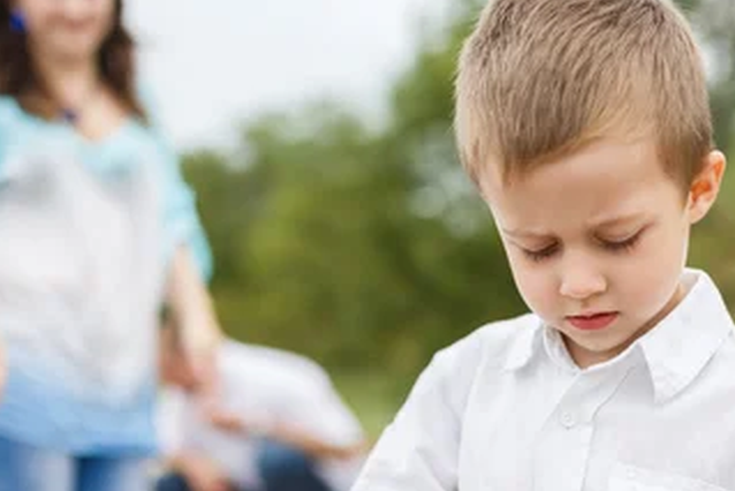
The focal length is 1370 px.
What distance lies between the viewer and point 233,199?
3324 cm

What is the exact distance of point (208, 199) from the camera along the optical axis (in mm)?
33666

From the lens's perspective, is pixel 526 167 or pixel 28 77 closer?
pixel 526 167

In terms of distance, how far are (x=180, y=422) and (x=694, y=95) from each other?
4696 millimetres

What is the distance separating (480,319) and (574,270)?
14739 millimetres

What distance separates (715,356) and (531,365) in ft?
0.81

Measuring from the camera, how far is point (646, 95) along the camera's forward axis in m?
1.51

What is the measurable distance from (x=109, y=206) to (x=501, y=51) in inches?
65.6

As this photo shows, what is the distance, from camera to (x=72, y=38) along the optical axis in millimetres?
3043

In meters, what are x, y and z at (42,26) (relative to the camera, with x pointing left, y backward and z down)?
(0.70, -3.05, -0.47)

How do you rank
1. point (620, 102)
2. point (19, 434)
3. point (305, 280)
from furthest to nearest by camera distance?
1. point (305, 280)
2. point (19, 434)
3. point (620, 102)

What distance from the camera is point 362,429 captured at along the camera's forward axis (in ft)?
43.6

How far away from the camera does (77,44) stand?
10.0 ft

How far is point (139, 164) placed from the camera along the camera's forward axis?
3.13 m

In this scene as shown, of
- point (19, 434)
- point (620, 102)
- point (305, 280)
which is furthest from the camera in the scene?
point (305, 280)

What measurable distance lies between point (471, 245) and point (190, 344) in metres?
13.1

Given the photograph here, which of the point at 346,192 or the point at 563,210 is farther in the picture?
the point at 346,192

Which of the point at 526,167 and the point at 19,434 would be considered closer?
the point at 526,167

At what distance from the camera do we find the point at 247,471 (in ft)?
19.5

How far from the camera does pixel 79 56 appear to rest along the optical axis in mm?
3085

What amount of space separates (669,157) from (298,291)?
1800 centimetres

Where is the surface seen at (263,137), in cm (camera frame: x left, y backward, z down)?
(245, -3310, -257)

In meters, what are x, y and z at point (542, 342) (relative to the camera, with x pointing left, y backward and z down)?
(-0.22, -1.73, 0.12)
